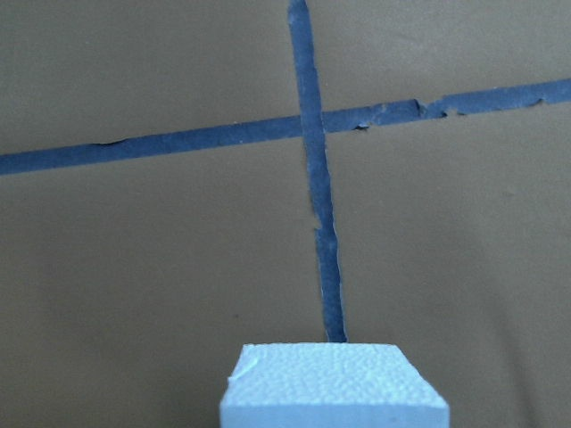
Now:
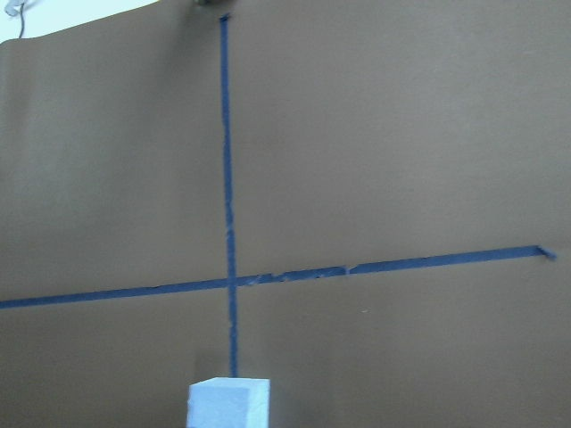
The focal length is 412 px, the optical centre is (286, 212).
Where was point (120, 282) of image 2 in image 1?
[19, 138]
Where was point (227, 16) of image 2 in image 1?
out of view
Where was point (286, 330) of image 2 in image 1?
[459, 230]
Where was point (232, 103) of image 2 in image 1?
out of view
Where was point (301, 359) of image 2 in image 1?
[500, 295]
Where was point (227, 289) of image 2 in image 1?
[301, 139]
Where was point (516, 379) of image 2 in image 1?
out of view
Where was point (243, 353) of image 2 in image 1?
[352, 289]
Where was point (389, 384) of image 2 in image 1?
out of view
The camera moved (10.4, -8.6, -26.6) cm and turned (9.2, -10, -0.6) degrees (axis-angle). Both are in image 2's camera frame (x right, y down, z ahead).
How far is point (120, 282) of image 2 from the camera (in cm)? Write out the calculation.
Match in image 1: (19, 138)
Lens distortion: small
Without the rotation = (19, 138) rotated by (-9.2, 10, 0.6) degrees = (115, 206)
Shift in y = 206 - 282 = -76 px
Pixels from centre = 206 - 212 = -6 px
Depth = (focal length · move down - pixels from centre · move ahead) / shift = (412 · (-8.6) - (-6) · (-26.6)) / (-76) = (-3543.2 - 159.6) / (-76) = -3702.8 / (-76) = 48.7 cm
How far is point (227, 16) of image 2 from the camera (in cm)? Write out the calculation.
Match in image 1: out of view, so can't triangulate
Depth by eye ≈ 54.3 cm
